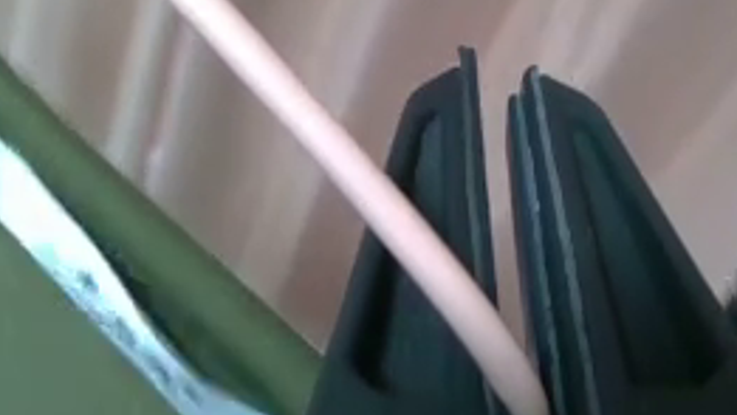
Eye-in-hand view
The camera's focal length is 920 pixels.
Input: What's the range from the camera to the spot at (563,18)? Report lengths in inches. Format: JSON
Output: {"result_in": 27.3}
Input: which is nearer, the spot at (416,66) or the spot at (97,46)
Format: JSON
Output: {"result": "spot at (416,66)"}
Input: How far back from the lens is the spot at (218,94)? Report lengths in inches. Format: JSON
Output: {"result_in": 38.2}
Input: please estimate depth for the spot at (207,100)
Report lengths in inches. Format: JSON
Output: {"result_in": 38.4}
Input: The spot at (385,32) — depth? Report lengths in inches. Format: JSON
Output: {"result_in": 31.3}
Input: what depth is the spot at (35,12) at
Report lengths in inches. Format: JSON
Output: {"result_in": 41.2}
Input: Any idea how far the spot at (563,18) is from the spot at (207,100)? Report lengths in inches. Format: JSON
Output: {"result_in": 16.8}
